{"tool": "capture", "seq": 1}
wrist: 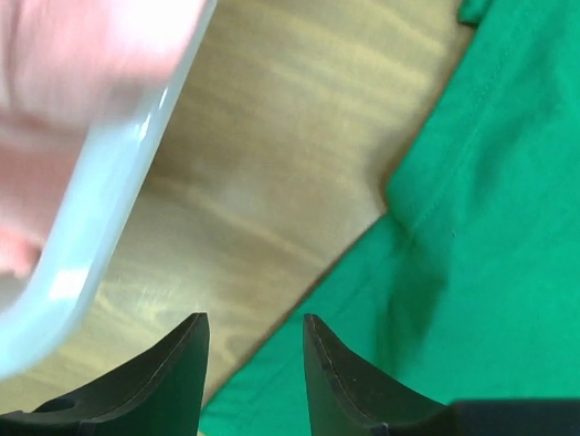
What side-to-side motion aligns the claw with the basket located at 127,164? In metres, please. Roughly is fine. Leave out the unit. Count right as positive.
-0.02

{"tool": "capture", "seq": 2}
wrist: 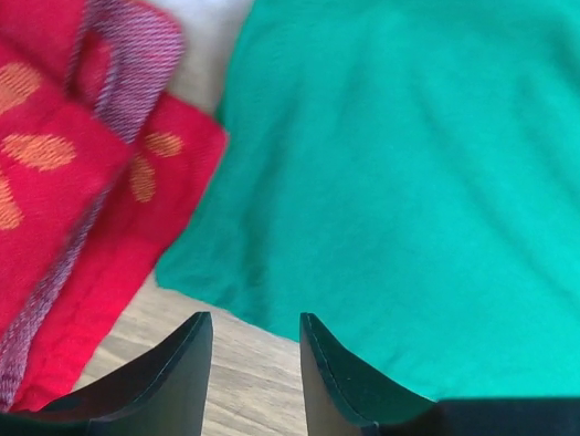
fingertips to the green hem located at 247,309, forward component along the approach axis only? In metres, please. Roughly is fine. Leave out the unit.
0.03

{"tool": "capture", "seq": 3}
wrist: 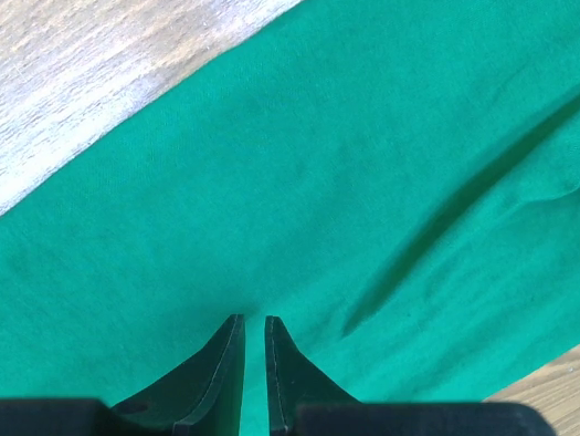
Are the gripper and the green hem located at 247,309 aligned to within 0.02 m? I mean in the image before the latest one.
Nope.

